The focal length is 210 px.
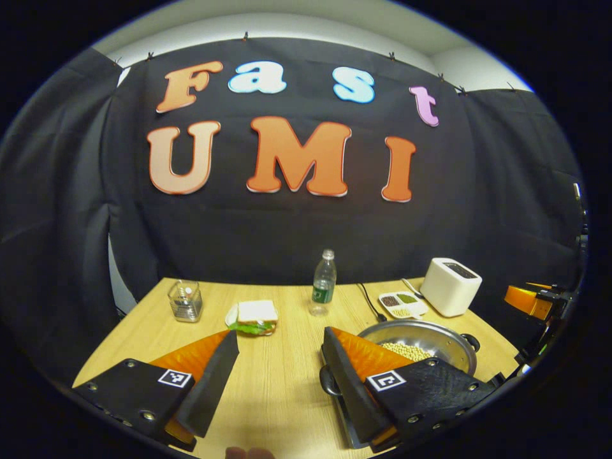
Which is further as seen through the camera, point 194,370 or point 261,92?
point 261,92

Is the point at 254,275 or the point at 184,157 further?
the point at 254,275

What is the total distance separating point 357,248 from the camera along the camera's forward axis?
80.7 cm

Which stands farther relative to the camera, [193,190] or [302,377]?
[193,190]

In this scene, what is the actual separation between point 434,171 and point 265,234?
2.631 feet

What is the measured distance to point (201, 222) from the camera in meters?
0.69

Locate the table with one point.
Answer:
(282,395)

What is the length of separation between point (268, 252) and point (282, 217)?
16.6cm

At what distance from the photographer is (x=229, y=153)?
2.078ft

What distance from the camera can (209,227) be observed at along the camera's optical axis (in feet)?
2.31

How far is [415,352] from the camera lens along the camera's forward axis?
1.073 ft

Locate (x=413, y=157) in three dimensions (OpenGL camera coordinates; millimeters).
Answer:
(455, 334, -716)

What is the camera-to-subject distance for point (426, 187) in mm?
767

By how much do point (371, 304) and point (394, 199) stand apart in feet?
1.52

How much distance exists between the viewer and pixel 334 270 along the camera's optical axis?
536 mm

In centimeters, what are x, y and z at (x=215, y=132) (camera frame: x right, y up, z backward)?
(-31.3, 40.0, -59.9)

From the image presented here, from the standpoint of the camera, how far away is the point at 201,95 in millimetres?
543

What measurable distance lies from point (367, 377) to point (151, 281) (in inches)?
40.55
